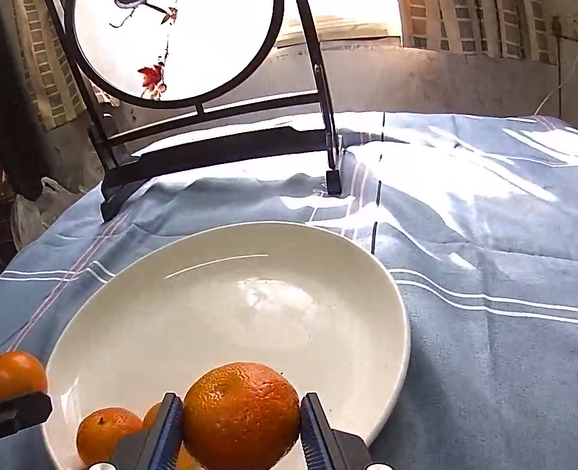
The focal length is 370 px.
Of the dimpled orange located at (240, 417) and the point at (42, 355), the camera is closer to the dimpled orange located at (240, 417).
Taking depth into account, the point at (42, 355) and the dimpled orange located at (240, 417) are 28 cm apart.
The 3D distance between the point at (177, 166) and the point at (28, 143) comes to 129 cm.
